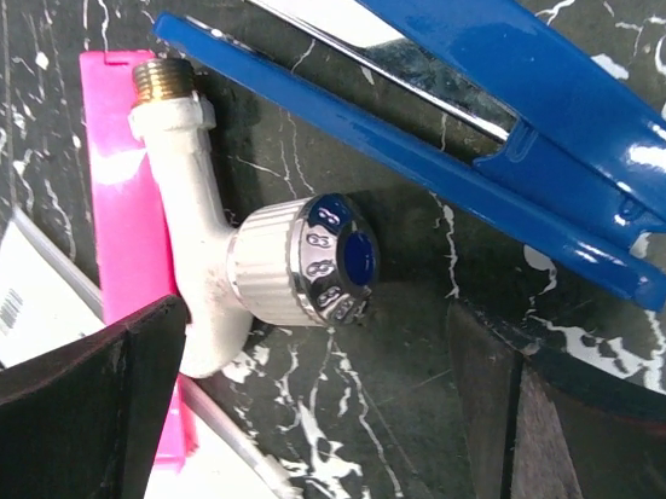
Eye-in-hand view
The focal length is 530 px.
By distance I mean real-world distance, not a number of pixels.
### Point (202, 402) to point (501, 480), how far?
137 millimeters

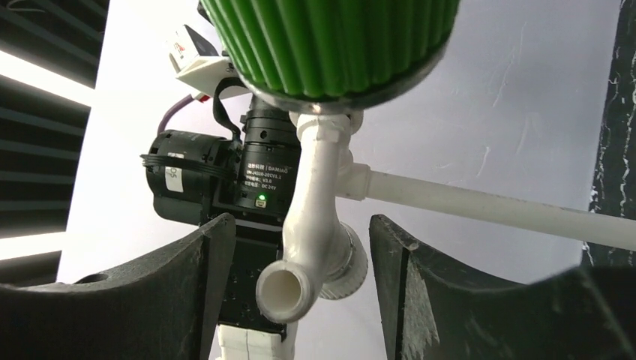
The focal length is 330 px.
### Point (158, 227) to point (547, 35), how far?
832 millimeters

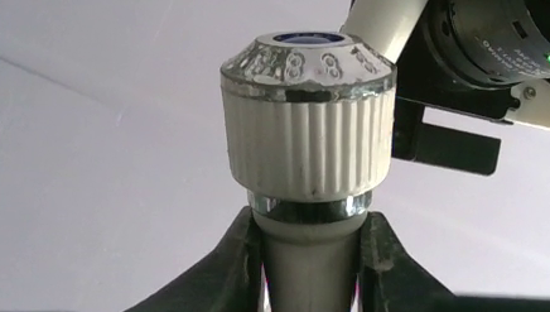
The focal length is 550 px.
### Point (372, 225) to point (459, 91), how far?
149 millimeters

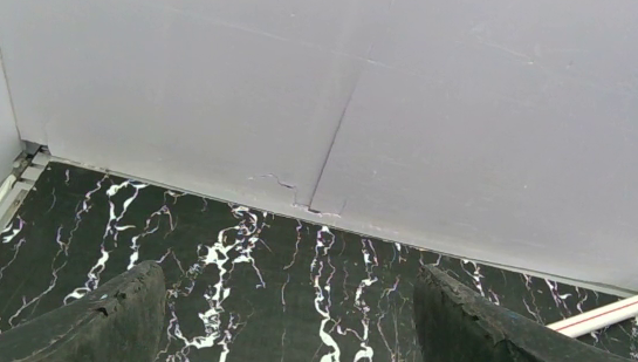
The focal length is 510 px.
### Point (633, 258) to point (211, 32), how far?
652 millimeters

